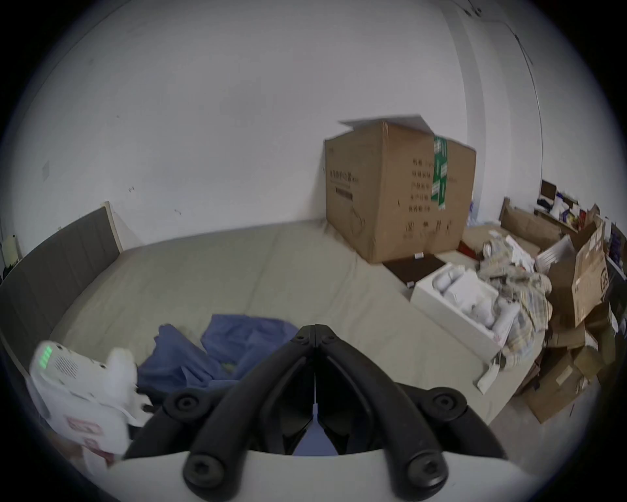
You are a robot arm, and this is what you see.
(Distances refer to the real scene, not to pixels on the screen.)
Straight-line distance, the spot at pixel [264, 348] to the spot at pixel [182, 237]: 101.8 centimeters.
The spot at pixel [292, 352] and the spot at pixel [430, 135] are 72.6 centimeters apart.
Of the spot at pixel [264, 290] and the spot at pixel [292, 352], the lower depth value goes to the spot at pixel [292, 352].
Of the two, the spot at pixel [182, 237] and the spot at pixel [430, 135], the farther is the spot at pixel [182, 237].
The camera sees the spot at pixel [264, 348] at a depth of 33.2 centimeters.
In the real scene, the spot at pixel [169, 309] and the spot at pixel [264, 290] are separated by 31.1 centimeters, point to point.
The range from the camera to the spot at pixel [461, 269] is 41.7 centimeters.
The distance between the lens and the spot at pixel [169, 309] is 43.1 centimeters.
